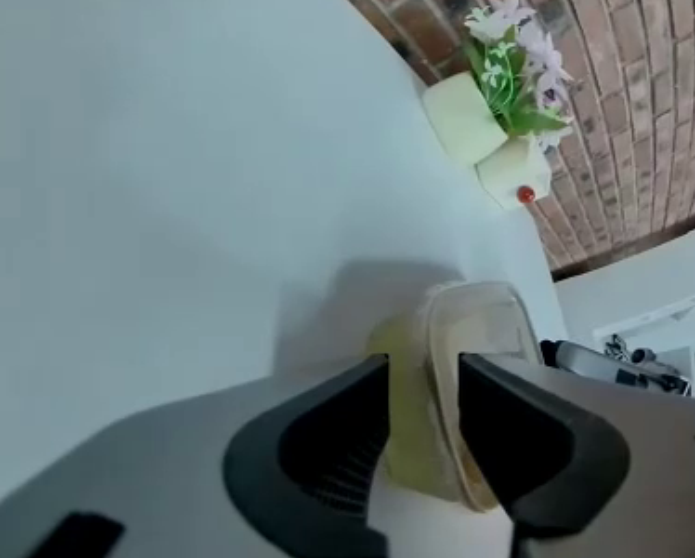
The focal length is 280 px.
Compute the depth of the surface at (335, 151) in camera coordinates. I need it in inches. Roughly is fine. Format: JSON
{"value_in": 7}

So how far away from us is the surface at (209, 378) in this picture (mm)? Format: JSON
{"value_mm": 108}

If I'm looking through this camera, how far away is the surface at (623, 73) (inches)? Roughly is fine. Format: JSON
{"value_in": 10}

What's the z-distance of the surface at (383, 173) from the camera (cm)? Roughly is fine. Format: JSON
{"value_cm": 22}

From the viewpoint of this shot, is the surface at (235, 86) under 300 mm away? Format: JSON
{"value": true}

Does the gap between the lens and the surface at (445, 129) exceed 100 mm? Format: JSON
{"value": true}

